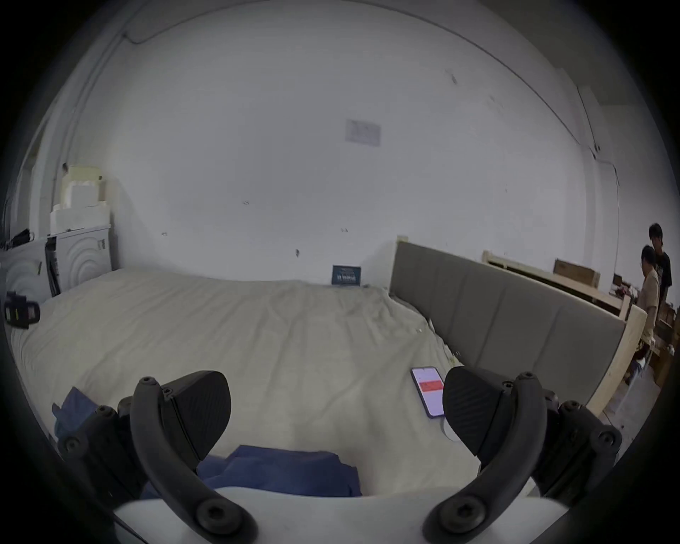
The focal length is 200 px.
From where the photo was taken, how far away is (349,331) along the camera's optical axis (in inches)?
26.52

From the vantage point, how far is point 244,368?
433 mm

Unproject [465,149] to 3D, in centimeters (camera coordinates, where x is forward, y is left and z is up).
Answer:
(113.8, -94.4, 92.2)

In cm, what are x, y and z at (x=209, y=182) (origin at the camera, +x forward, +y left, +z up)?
(99.8, 81.3, 55.8)

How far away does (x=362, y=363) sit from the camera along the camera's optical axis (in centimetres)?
51.2

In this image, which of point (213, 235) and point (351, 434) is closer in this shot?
point (351, 434)

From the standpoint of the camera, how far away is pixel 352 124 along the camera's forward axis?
102.7 centimetres

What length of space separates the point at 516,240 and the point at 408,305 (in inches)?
58.91

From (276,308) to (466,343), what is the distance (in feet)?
2.298

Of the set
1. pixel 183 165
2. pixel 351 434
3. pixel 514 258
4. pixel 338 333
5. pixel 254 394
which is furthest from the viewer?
pixel 514 258

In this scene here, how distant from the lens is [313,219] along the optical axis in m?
1.151

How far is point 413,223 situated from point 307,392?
115.7 centimetres

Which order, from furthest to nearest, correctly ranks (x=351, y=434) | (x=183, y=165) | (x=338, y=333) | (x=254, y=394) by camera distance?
(x=183, y=165)
(x=338, y=333)
(x=254, y=394)
(x=351, y=434)

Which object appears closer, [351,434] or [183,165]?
[351,434]

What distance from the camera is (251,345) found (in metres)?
0.528

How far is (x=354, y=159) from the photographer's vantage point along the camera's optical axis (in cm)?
109.0

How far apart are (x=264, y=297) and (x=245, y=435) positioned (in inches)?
26.63

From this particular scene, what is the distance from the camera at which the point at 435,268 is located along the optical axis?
71.8 cm

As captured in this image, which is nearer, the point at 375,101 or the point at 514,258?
the point at 375,101

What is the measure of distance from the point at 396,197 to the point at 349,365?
103.9 centimetres

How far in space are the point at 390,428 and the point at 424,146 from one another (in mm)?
1477

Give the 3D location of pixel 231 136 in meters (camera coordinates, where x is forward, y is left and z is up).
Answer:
(0.942, 0.672, 0.845)

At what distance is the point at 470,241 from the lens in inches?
51.73
